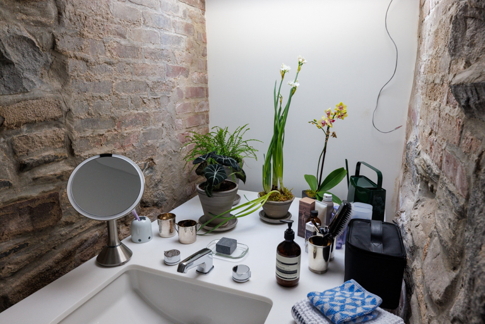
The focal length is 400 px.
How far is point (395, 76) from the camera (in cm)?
159.2
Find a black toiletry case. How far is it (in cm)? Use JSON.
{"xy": [376, 259], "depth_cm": 101.6}
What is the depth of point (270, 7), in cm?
171.7
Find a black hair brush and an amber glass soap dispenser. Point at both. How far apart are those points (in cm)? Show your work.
Black hair brush: at (339, 221), depth ~ 121.5 cm
Amber glass soap dispenser: at (288, 259), depth ~ 110.7 cm
Gap in the image plane ~ 19.0 cm
Depth gap = 121.5 - 110.7 = 10.8 cm
Total distance = sqrt(gap in the image plane**2 + depth gap**2) = sqrt(19.0**2 + 10.8**2) = 21.9 cm
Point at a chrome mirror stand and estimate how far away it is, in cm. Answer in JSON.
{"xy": [113, 249], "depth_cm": 122.9}
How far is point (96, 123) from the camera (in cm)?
130.0
